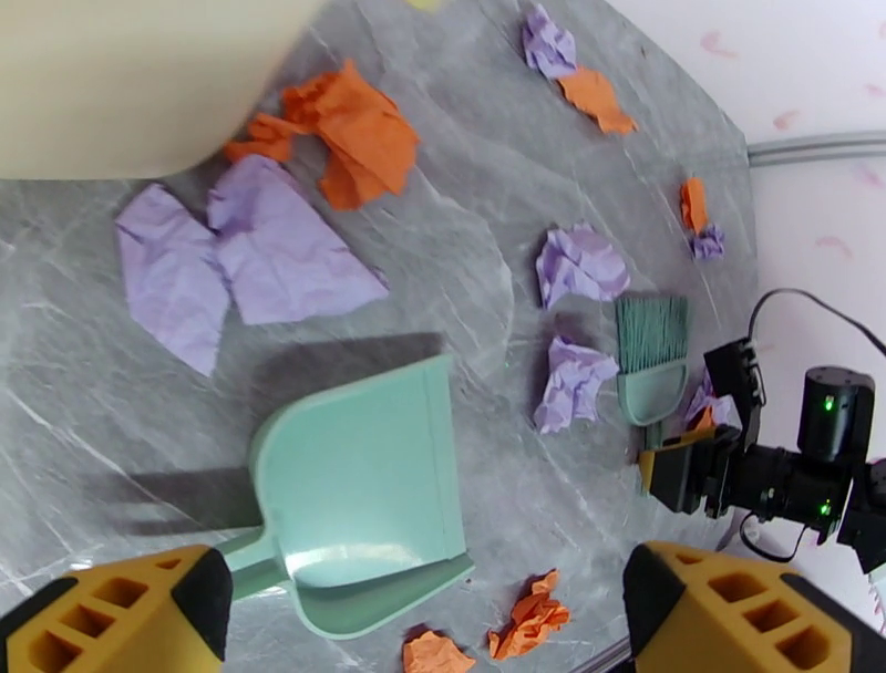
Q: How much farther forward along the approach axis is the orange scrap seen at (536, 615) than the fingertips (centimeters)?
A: About 11.6 centimeters.
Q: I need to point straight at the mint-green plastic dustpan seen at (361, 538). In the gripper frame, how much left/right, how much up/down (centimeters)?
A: Left 4.2 centimeters; down 12.6 centimeters.
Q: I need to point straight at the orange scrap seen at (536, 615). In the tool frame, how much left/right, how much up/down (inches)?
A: Right 3.0 inches; down 9.2 inches.
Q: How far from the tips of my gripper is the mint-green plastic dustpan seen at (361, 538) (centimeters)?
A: About 17.4 centimeters.
